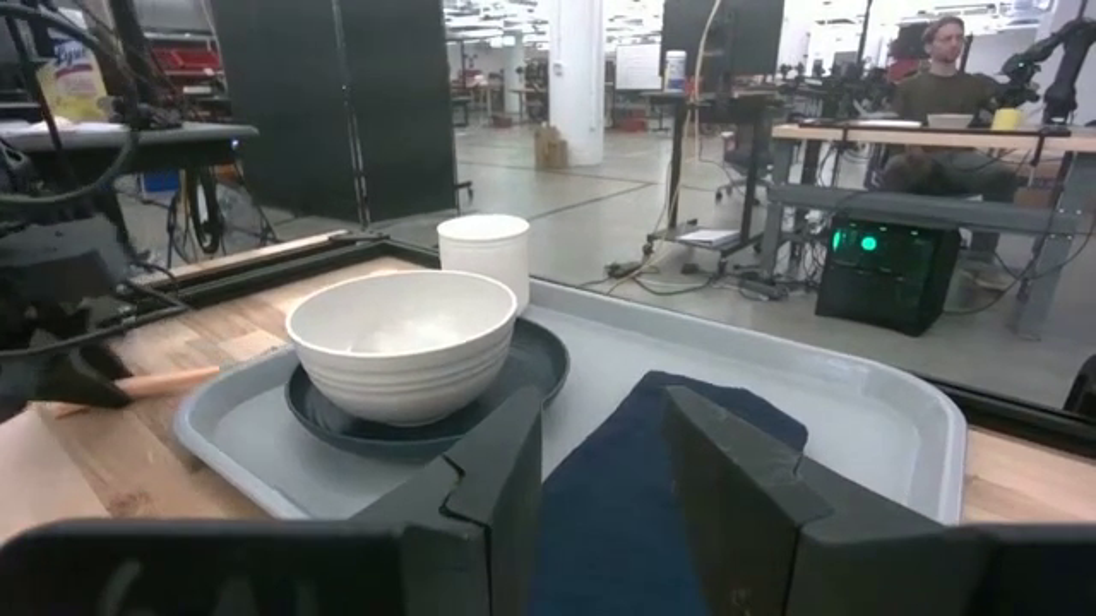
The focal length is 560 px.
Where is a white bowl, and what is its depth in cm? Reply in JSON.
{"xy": [401, 334], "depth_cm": 42.8}
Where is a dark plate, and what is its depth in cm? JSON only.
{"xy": [538, 361], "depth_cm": 43.3}
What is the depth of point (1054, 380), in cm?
211.6
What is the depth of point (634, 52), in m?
5.125
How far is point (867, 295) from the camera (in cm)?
258.8
